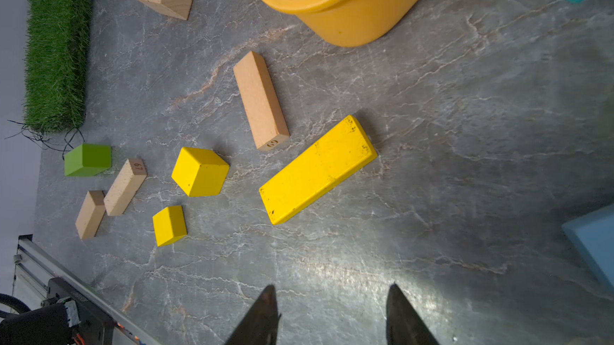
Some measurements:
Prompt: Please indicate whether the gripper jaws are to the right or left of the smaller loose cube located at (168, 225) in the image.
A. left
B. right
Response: B. right

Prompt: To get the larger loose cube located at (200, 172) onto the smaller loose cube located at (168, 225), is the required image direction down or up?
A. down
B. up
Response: A. down

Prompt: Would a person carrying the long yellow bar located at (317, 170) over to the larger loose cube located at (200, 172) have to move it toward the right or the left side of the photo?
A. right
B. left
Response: B. left

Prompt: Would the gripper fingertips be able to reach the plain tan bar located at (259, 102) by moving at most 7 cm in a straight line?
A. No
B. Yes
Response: A. No

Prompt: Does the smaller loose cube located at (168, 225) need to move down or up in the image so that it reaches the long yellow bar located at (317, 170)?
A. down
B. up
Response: B. up

